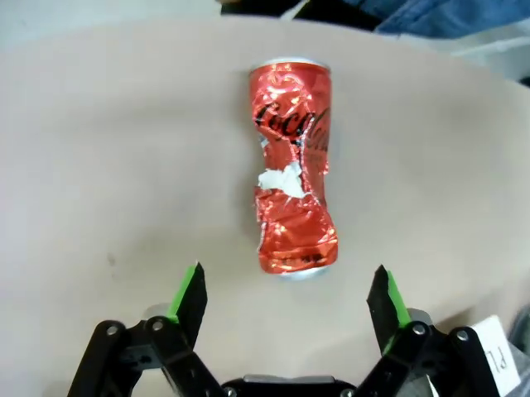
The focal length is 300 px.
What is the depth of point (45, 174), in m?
0.171
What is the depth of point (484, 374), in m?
0.067
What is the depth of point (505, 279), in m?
0.306
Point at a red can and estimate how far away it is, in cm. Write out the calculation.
Pixel: (291, 169)
Edge pixels: (289, 59), (298, 271)
Apparent size = sqrt((298 - 289)^2 + (271 - 59)^2) = 212 px
Physical size ≈ 12.2 cm
Depth = focal length * physical size / apparent size = 300 * 12.2 / 212 = 17.3 cm
